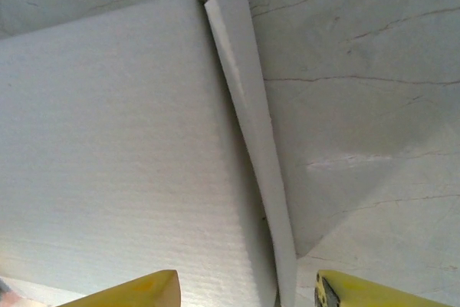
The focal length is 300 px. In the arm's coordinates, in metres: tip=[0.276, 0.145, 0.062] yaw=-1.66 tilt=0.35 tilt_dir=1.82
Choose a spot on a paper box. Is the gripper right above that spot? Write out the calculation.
Paper box: at (115, 140)
Going straight down, the gripper lands at: (268, 228)
Gap right in the image: about -0.056 m
Gap up in the image: about 0.032 m
Image right, in the arm's axes = (cos(yaw), sin(yaw)) = (cos(-1.66), sin(-1.66)) = (-0.089, -0.996)
Image up, in the arm's axes = (-sin(yaw), cos(yaw)) = (0.996, -0.089)
Move = gap right * image right + gap up * image up = -0.056 * (-0.089, -0.996) + 0.032 * (0.996, -0.089) = (0.037, 0.053) m
Target = tip + move = (0.276, 0.145) + (0.037, 0.053) = (0.313, 0.198) m
Distance to move = sqrt(0.037^2 + 0.053^2) = 0.065 m
Lined up (within 0.02 m)? 0.065 >= 0.02, so no
